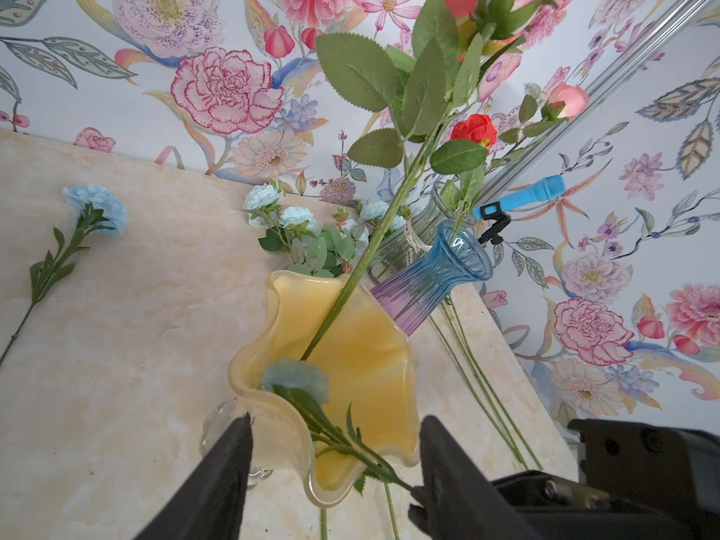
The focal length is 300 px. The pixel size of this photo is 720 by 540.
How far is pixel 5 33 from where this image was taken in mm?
304

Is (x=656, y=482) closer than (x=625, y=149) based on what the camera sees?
Yes

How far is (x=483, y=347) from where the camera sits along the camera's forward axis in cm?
74.4

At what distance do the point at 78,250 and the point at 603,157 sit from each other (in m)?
1.023

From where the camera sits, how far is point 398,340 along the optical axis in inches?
9.84

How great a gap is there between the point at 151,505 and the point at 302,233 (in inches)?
15.30

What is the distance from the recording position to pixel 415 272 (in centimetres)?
47.6

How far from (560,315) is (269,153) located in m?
0.786

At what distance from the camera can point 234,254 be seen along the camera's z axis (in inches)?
18.65

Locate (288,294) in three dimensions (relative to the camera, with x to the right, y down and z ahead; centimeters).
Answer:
(-5.3, 1.6, 22.0)

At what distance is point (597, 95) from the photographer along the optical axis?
752 mm

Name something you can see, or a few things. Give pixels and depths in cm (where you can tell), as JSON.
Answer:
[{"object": "yellow wavy-rimmed vase", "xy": [368, 354], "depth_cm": 25.3}, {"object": "blue carnation", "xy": [295, 378]}]

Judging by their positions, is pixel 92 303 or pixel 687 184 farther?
pixel 687 184

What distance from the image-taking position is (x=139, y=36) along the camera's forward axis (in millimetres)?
352

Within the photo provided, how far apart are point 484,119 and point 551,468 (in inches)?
25.03

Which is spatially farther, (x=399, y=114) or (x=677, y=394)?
(x=677, y=394)

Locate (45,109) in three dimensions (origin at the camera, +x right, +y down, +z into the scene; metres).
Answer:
(-0.424, -0.203, 0.371)

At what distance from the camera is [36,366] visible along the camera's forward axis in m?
0.271
